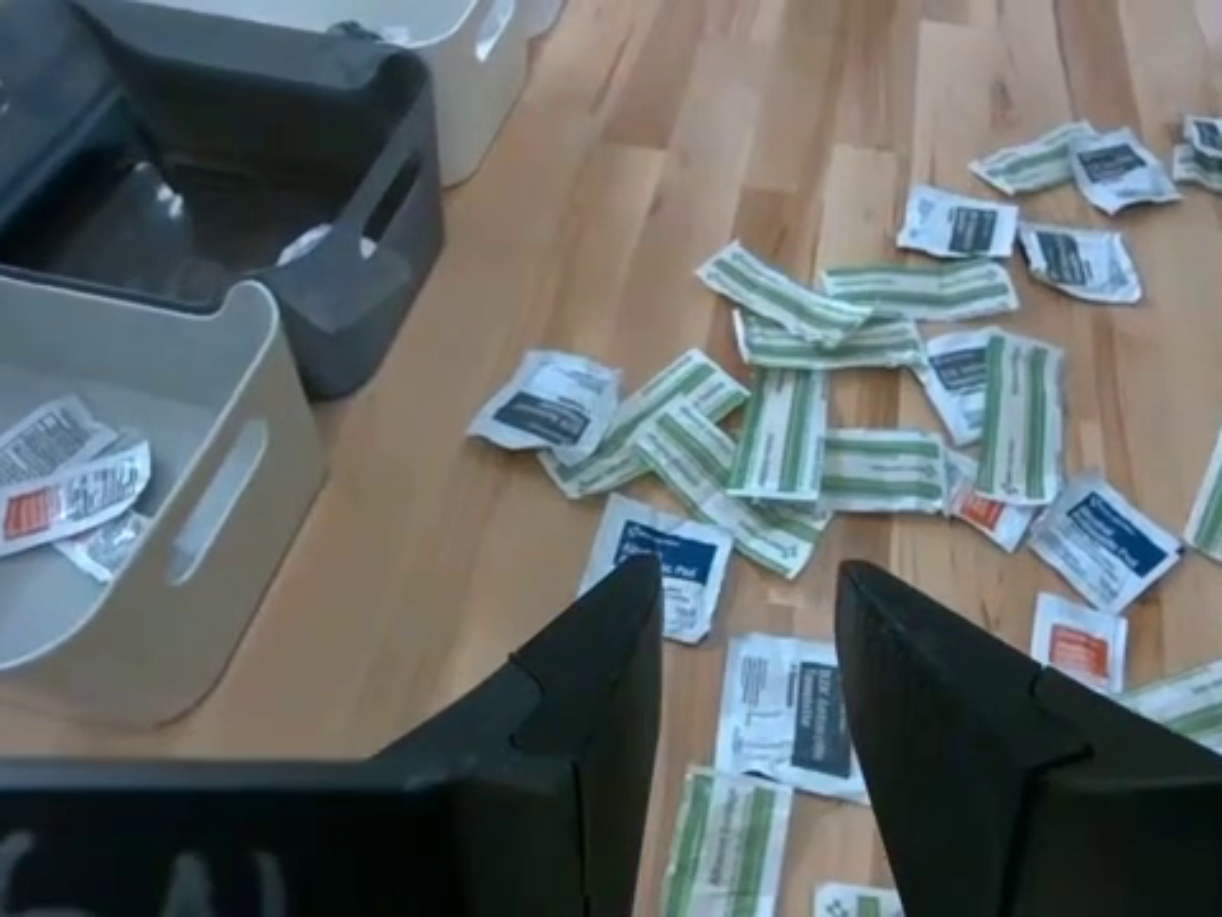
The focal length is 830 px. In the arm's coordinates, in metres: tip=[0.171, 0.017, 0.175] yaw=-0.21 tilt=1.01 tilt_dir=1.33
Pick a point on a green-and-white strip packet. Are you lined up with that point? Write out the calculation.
Green-and-white strip packet: pixel (724, 864)
Spot straight below the gripper: (693, 881)
Error right in the image ≈ 0.010 m
Error up in the image ≈ 0.005 m
Image right, in the arm's axes = (cos(yaw), sin(yaw)) = (cos(-0.21), sin(-0.21)) = (0.978, -0.208)
Image up, in the arm's axes = (-sin(yaw), cos(yaw)) = (0.208, 0.978)
Move = error right × image right + error up × image up = 0.010 × (0.978, -0.208) + 0.005 × (0.208, 0.978) = (0.011, 0.003) m
Target = tip + move = (0.171, 0.017) + (0.011, 0.003) = (0.182, 0.020) m
Length of the move = √(0.011² + 0.003²) = 0.011 m
Lined up (within 0.02 m)? 0.011 < 0.02, so yes
